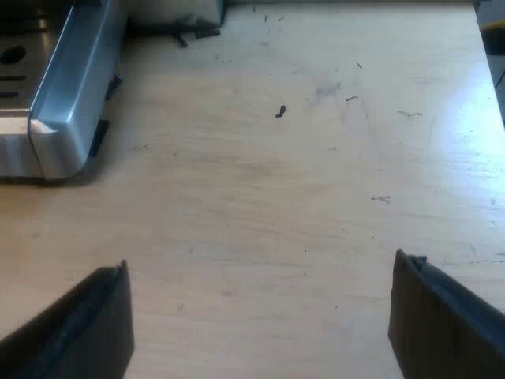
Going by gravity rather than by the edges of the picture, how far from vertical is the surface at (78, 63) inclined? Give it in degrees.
79 deg
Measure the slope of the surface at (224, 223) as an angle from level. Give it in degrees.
0 deg
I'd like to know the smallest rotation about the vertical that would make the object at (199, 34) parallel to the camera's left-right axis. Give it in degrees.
7 deg
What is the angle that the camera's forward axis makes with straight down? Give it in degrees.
34 deg
